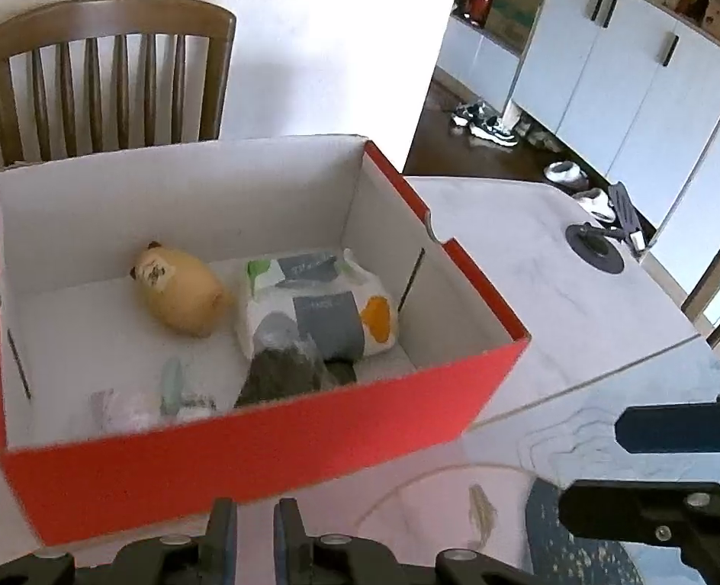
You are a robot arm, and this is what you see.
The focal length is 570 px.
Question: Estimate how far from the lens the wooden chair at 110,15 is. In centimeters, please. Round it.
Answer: Approx. 86 cm

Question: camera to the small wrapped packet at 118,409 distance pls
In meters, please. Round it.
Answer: Approx. 0.28 m

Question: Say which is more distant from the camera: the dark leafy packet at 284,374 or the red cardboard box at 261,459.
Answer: The dark leafy packet

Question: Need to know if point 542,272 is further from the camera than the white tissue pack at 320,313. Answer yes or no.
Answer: Yes

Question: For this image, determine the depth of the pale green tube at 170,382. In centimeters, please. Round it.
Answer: Approx. 32 cm

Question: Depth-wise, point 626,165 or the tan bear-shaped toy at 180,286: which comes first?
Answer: The tan bear-shaped toy at 180,286

